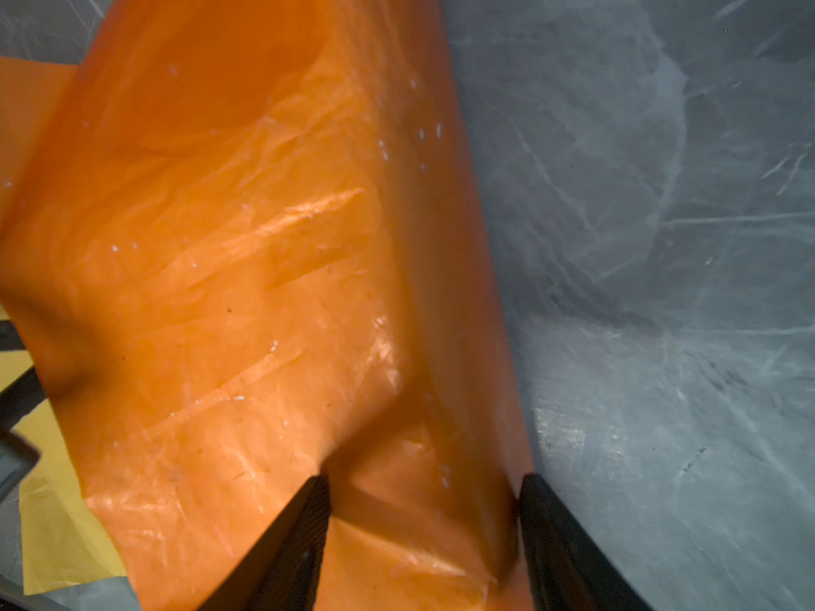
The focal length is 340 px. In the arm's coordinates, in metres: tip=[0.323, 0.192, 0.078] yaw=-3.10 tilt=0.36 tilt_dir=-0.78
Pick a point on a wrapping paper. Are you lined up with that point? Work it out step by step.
Wrapping paper: pixel (238, 264)
Spot straight below the gripper: (425, 494)
Offset right in the image ≈ -0.046 m
Offset up in the image ≈ 0.059 m
Image right, in the arm's axes = (cos(yaw), sin(yaw)) = (cos(-3.10), sin(-3.10)) = (-0.999, -0.042)
Image up, in the arm's axes = (-sin(yaw), cos(yaw)) = (0.042, -0.999)
Move = offset right · image right + offset up · image up = -0.046 · (-0.999, -0.042) + 0.059 · (0.042, -0.999) = (0.048, -0.057) m
Goal = tip + move = (0.323, 0.192) + (0.048, -0.057) = (0.371, 0.135) m
Distance to move = √(0.048² + (-0.057)²) = 0.075 m
Lined up (within 0.02 m)? 0.075 ≥ 0.02, so no
